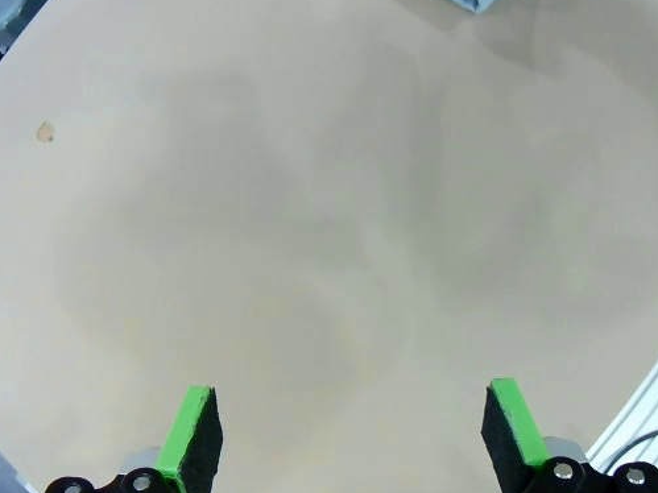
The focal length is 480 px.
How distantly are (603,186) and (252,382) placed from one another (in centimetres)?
29.6

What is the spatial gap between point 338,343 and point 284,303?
0.150 ft

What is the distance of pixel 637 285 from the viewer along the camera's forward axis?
12.36 inches

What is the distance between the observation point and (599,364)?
1.030ft

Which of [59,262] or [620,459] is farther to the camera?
[620,459]

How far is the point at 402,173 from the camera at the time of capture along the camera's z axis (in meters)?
0.322

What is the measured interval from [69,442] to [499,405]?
355 mm

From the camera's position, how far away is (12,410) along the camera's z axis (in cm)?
33.1

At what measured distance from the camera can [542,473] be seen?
3.48 inches

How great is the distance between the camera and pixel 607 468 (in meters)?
0.444

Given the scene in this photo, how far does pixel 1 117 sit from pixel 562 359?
49.5 centimetres

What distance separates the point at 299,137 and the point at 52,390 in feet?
0.914

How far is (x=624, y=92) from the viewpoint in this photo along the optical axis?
316 millimetres

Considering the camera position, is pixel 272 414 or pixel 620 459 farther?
pixel 620 459

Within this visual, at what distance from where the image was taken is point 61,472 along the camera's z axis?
0.328 m

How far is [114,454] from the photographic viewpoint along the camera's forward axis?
0.327 metres

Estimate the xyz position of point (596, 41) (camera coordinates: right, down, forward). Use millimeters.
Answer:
(212, -168, 318)

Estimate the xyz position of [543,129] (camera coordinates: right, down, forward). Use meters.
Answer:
(0.156, -0.087, 0.319)

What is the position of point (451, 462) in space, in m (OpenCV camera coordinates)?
(0.089, 0.158, 0.317)

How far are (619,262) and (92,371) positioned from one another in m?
0.409
